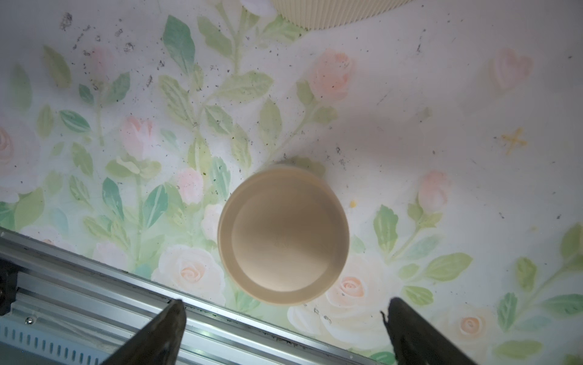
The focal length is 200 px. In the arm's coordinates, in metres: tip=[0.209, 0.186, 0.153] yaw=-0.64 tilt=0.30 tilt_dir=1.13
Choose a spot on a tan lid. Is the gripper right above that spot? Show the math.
Tan lid: at (284, 237)
Spot straight below the gripper: (291, 264)
Gap right in the image ≈ -0.005 m
Gap up in the image ≈ 0.016 m
Image right, in the arm's axes = (cos(yaw), sin(yaw)) = (cos(-0.64), sin(-0.64)) = (0.802, -0.597)
Image up, in the arm's axes = (-sin(yaw), cos(yaw)) = (0.597, 0.802)
Move = gap right * image right + gap up * image up = -0.005 * (0.802, -0.597) + 0.016 * (0.597, 0.802) = (0.006, 0.016) m
Goal = tip + move = (0.209, 0.186) + (0.006, 0.016) = (0.215, 0.202) m
Length of the move = sqrt(0.006^2 + 0.016^2) = 0.017 m
Lined up (within 0.02 m)? 0.017 < 0.02, so yes
